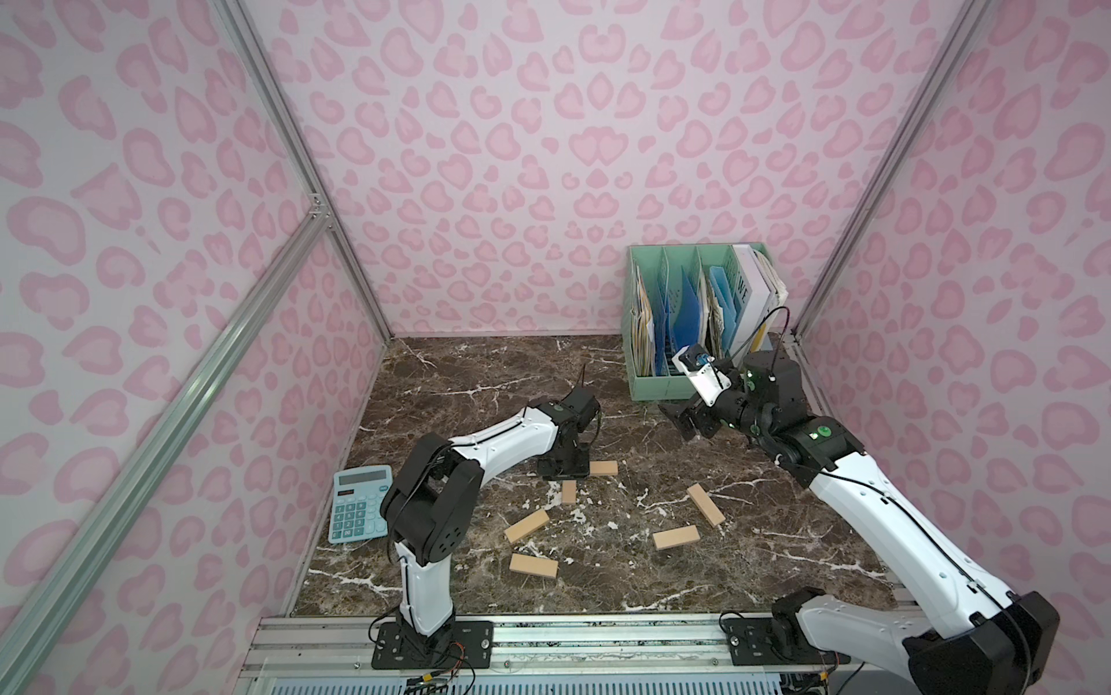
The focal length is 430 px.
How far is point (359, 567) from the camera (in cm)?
84.1
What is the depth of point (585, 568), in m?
0.837
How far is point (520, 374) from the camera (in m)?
1.150
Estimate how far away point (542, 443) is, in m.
0.647
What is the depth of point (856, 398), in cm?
105.7
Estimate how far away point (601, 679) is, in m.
0.725
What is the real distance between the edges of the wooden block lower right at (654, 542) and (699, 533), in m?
0.095
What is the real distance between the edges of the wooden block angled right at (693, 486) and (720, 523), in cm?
8.9
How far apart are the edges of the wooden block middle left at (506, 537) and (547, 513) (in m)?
0.092
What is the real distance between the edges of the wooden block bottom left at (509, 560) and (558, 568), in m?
0.095
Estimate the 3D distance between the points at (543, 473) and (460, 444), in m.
0.317
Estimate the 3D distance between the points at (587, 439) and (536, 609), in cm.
37.0
